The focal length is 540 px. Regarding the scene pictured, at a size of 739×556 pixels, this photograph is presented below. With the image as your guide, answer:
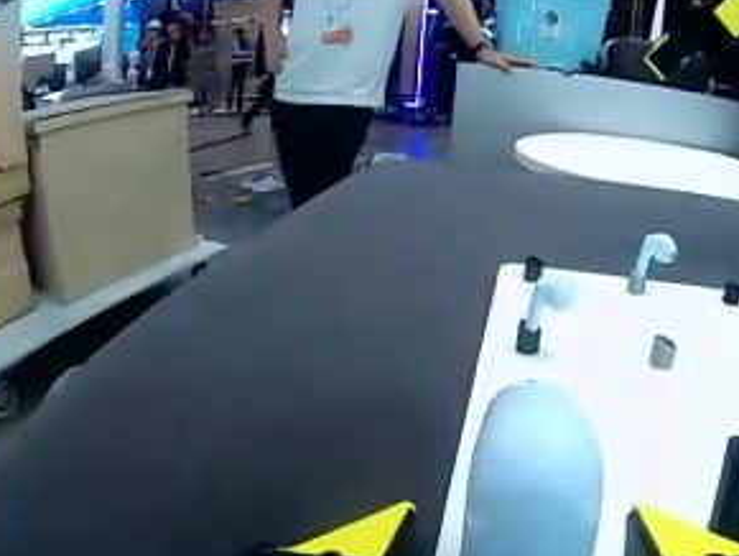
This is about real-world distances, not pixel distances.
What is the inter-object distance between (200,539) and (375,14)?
1432 mm

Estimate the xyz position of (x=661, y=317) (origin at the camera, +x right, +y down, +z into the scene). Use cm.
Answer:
(14.6, 1.9, 24.2)

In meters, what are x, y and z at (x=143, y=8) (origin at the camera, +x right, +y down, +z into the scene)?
(-3.220, -3.462, 6.058)

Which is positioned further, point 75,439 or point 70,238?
point 70,238

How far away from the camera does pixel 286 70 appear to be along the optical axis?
146.8 centimetres

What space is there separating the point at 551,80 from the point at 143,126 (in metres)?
1.236

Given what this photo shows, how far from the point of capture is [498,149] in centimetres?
140.8

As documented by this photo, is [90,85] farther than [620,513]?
Yes

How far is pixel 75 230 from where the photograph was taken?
1.480m

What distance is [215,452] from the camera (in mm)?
175

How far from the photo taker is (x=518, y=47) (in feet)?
4.483

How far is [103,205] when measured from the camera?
5.043 ft

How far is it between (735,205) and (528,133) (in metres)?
0.886

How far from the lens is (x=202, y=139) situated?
5.151m

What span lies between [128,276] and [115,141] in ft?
1.441

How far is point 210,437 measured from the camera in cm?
18.3

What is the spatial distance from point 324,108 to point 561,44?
2.230 ft

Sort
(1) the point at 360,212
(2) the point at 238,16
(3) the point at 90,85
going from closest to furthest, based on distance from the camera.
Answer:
(1) the point at 360,212
(3) the point at 90,85
(2) the point at 238,16

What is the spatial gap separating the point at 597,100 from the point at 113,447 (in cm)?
140.4

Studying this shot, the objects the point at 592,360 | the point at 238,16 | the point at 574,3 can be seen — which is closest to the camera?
the point at 592,360

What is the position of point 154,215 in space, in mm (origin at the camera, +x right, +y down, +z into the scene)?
(-741, -211, 1713)

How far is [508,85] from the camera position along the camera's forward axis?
1.339 meters
